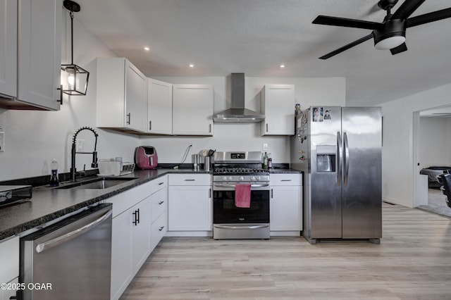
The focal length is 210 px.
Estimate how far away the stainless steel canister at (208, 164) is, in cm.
332.6
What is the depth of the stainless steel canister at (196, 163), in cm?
348.8
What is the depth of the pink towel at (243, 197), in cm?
285.4
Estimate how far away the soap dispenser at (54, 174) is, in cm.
170.8
